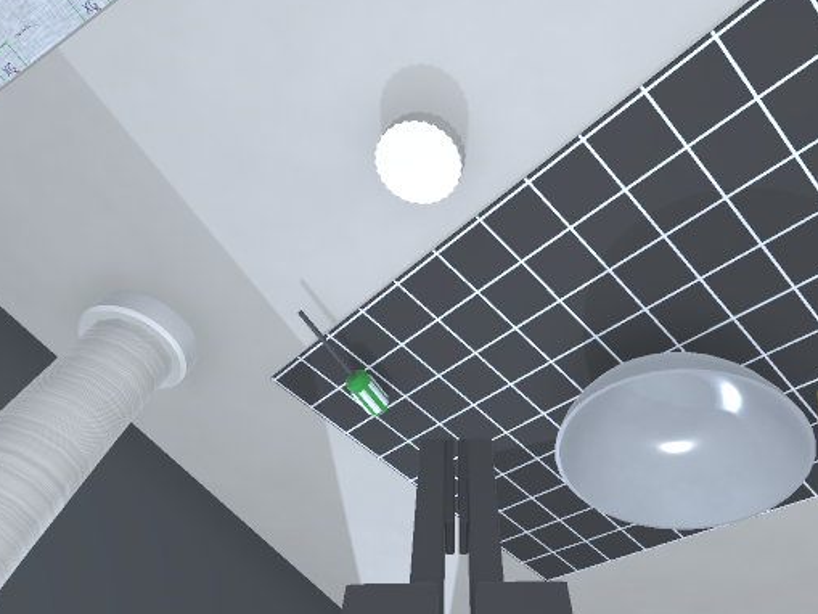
Input: What's the along-axis gap between the gripper tips and the screwdriver, in inches?
Output: 9.6
Input: Distance and direction, both horizontal and vertical, from the gripper's aim to the cap, in inches? Use signs: + is left and up.
Output: (+0.8, +1.0)
Input: Using the camera on the wrist, should the hand be nudged up or down to point right at the surface at (558, 147)?
Output: up
Input: Does the bowl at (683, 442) sit on the left-hand side of the gripper in this picture? (yes/no)
Output: no
